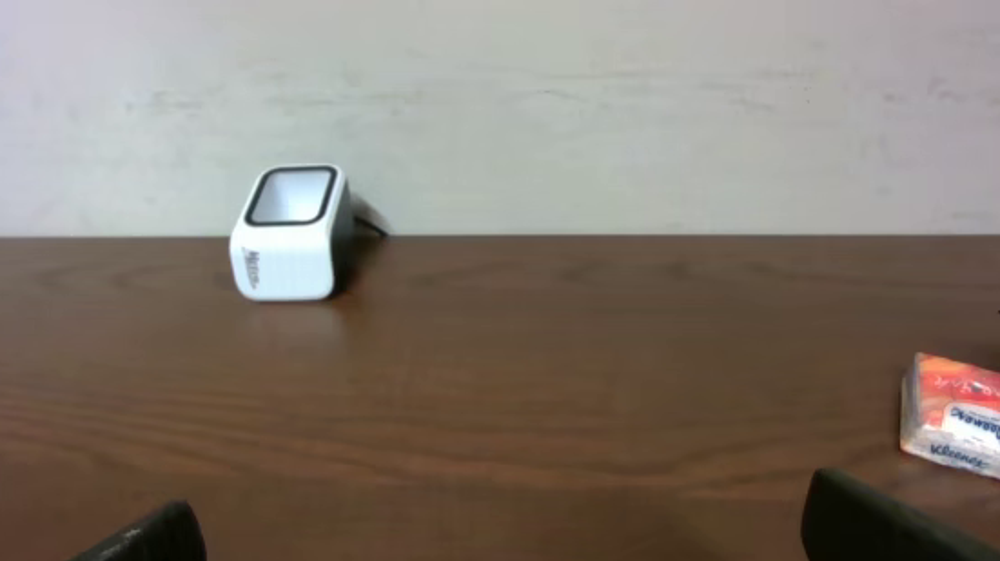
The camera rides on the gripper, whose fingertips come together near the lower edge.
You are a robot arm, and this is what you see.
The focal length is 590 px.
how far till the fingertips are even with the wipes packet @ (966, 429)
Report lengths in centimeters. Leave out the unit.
18.6
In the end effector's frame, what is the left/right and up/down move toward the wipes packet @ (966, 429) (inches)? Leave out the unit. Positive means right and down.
9.9, 4.2
